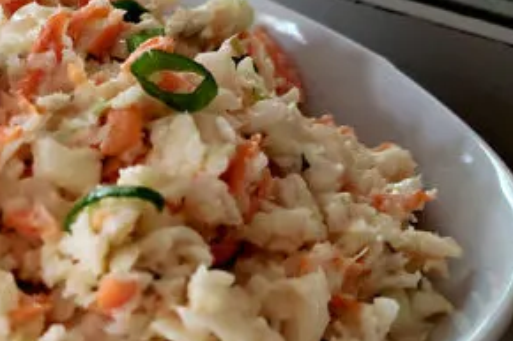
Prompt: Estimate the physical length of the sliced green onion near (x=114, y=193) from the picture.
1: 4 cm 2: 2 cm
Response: 2

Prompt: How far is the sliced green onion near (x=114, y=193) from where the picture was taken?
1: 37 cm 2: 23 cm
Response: 1

